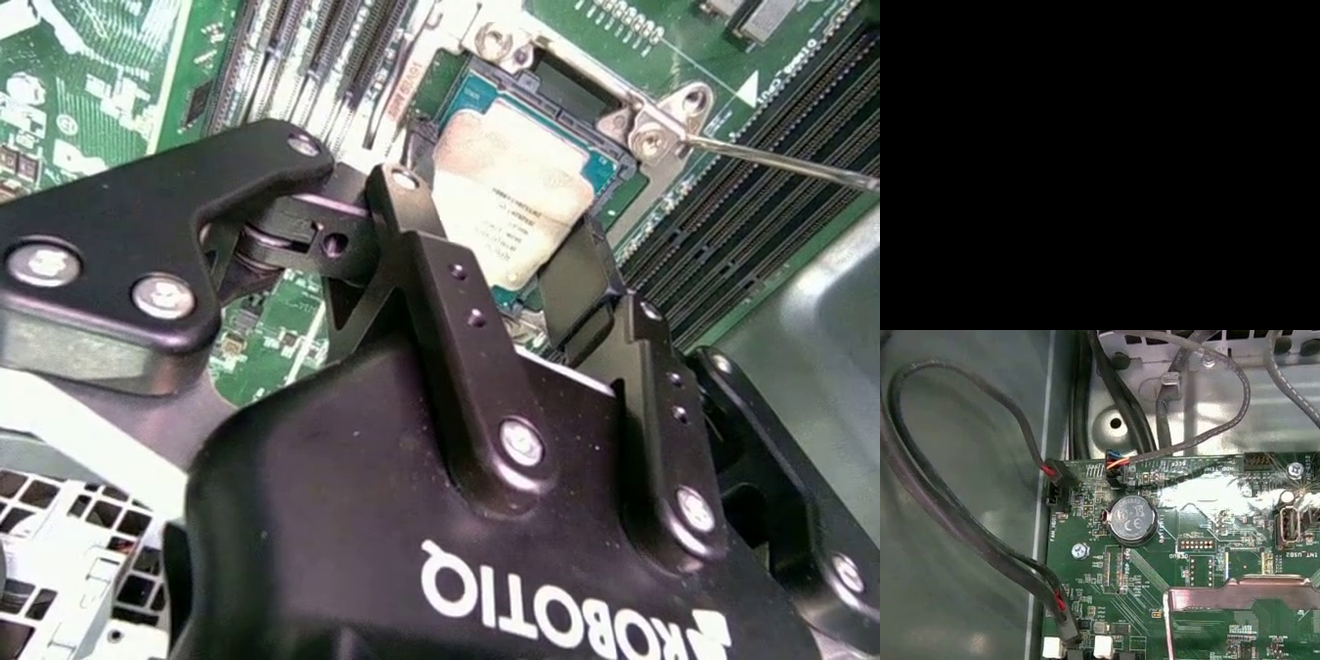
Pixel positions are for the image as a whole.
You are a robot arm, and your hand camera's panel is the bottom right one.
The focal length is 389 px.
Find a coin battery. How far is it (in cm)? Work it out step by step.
Position in the image: (1130, 516)
Endpoints: (1116, 537), (1150, 503)
Span in pixels = √((1150 − 1116)² + (537 − 503)²) = 48 px
True span ≈ 1.9 cm
Depth = focal length × true span / span in pixels = 389 × 1.9 / 48 = 15.4 cm
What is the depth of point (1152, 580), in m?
0.158
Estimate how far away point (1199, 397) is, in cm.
18.6
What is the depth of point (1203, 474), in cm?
16.2
